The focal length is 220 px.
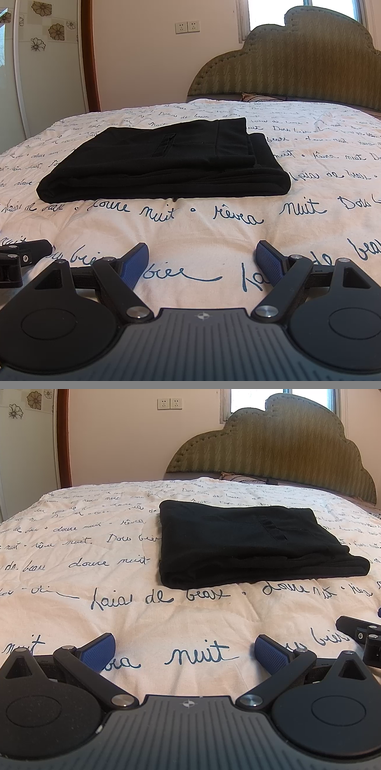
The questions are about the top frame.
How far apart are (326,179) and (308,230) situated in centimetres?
10.5

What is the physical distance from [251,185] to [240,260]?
89 mm

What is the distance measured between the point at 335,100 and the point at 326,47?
42.3 cm

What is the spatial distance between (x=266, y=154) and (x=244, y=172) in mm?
60

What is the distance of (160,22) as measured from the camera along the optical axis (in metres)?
1.27

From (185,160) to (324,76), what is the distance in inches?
62.84

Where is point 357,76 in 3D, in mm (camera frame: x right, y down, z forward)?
(1261, -911, 1142)

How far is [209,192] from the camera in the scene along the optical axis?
0.690ft

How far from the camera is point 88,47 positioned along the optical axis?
1378mm

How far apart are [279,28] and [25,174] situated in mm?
1657

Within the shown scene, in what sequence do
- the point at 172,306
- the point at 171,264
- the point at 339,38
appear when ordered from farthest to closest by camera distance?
the point at 339,38, the point at 171,264, the point at 172,306

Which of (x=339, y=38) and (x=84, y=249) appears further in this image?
(x=339, y=38)

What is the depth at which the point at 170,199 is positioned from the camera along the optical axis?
213 mm

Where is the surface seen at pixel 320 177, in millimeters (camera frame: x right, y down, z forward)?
(149, -16, 220)

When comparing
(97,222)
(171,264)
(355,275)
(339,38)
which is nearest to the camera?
(355,275)

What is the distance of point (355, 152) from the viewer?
0.28 meters

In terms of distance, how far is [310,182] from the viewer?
0.700 feet

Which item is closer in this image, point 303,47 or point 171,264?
point 171,264

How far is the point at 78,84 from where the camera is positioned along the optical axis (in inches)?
54.90

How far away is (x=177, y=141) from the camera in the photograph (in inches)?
11.01

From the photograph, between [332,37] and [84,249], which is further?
[332,37]

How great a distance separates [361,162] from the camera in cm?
25.1

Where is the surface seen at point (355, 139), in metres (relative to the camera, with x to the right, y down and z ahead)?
(0.309, -0.102, 0.319)
